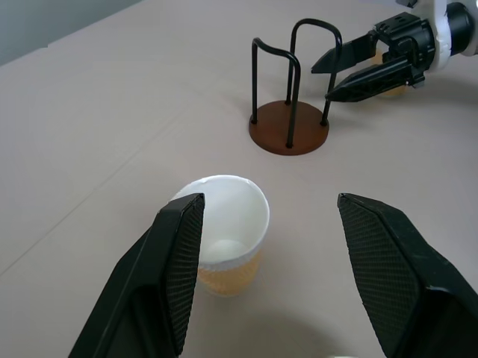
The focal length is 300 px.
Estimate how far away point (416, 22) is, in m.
0.284
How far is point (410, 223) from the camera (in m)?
0.072
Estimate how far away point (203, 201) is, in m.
0.105
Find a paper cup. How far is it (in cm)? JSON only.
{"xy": [222, 262], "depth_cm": 17.7}
